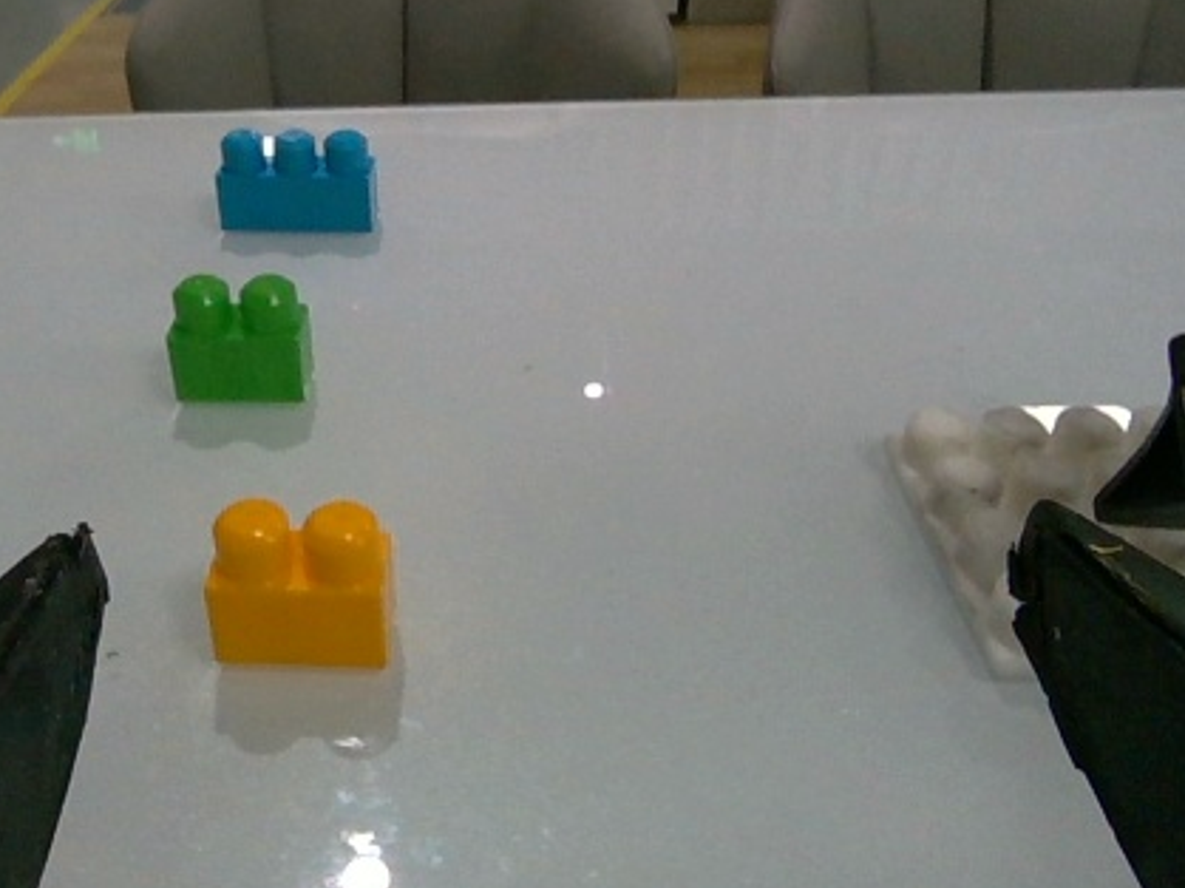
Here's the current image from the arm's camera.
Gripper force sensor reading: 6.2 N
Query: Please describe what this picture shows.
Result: The picture shows several colourful toy building blocks and a pale studded object on a glossy, light-coloured table, with dark gripper fingers at the edges and grey seats in the background.
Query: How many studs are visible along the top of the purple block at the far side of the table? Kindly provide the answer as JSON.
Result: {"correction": "The block at the far side of the table is blue, not purple.", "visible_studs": 3}
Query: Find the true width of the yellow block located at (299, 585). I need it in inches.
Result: 2.5
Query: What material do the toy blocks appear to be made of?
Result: Smooth, glossy plastic.
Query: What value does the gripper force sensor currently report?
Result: The gripper force sensor reports 6.2 N.
